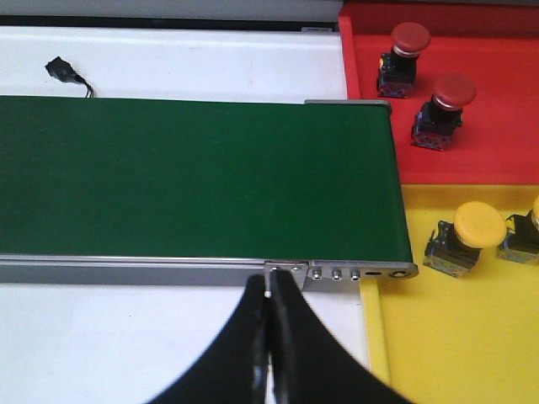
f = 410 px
In image coordinates where y increases downward, which object has the bigger y value: the yellow button at (480,225) or the red button at (410,37)?
=> the yellow button
Is the left half of the image free of the part of the yellow tray at (451,340)?
=> yes
